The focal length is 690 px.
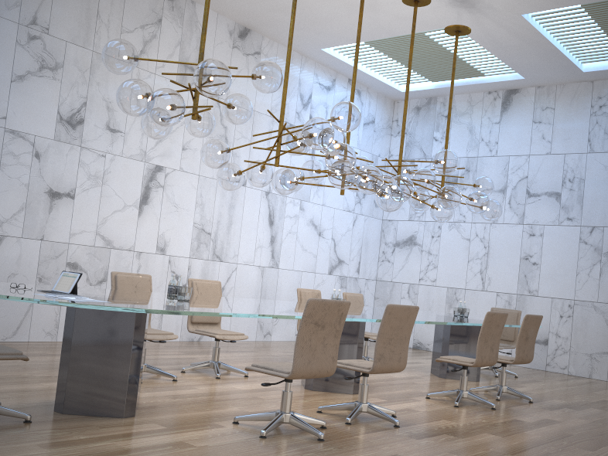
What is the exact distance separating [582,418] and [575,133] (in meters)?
6.28

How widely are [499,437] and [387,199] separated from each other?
2439 mm

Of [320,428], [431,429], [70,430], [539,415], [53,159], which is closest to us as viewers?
[70,430]

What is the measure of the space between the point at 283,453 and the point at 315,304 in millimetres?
1018

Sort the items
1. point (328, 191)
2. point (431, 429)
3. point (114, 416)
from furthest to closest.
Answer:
point (328, 191)
point (431, 429)
point (114, 416)

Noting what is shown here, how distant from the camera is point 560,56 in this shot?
10768mm

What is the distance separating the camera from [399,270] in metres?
13.7

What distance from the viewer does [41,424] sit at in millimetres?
4425

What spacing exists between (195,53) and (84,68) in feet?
6.24

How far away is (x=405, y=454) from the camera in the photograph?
15.2 feet

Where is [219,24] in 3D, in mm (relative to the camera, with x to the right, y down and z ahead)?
(-1292, -3107, 10546)

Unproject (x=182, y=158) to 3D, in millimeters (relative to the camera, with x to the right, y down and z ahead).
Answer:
(-1774, -1024, 10091)

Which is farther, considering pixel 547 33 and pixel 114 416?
pixel 547 33

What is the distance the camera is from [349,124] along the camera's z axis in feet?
20.3

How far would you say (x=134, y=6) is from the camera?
9378mm

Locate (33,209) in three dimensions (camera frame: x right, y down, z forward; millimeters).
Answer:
(-3283, -229, 8352)

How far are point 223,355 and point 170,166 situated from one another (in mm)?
2839

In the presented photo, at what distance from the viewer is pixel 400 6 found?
9536 mm

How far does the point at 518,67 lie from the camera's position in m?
11.5

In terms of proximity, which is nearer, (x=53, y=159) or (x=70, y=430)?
(x=70, y=430)

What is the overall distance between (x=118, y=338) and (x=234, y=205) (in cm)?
616

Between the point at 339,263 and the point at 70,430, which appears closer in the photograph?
the point at 70,430

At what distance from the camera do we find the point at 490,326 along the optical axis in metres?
6.96
